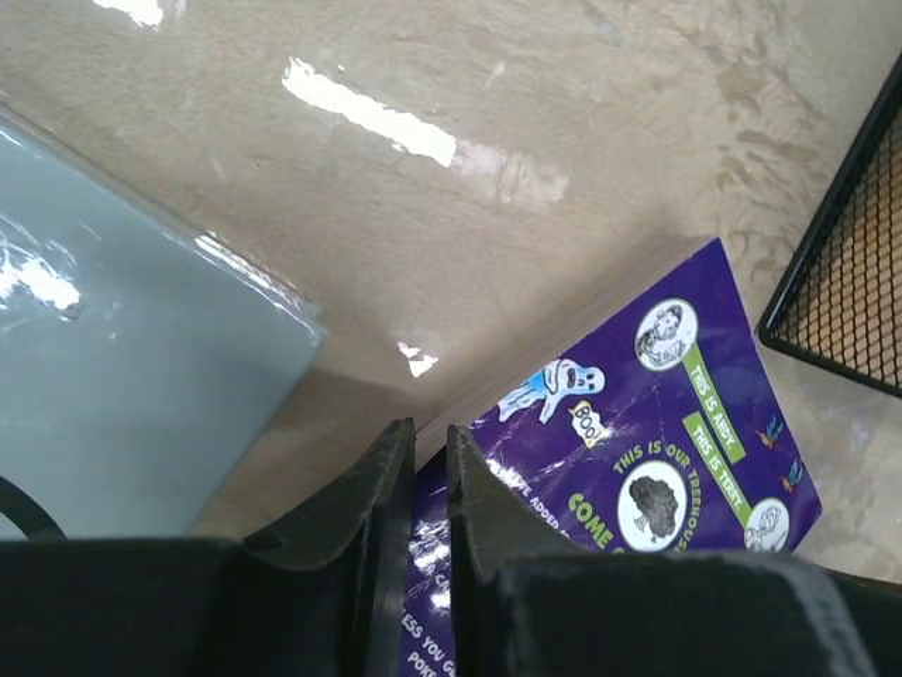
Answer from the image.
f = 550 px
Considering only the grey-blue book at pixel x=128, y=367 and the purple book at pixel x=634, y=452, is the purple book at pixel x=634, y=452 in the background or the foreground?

the background

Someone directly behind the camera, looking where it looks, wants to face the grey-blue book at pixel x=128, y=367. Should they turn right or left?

left

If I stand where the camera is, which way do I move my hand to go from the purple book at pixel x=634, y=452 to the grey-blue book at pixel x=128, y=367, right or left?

left

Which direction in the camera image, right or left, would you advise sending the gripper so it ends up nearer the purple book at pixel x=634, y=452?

right

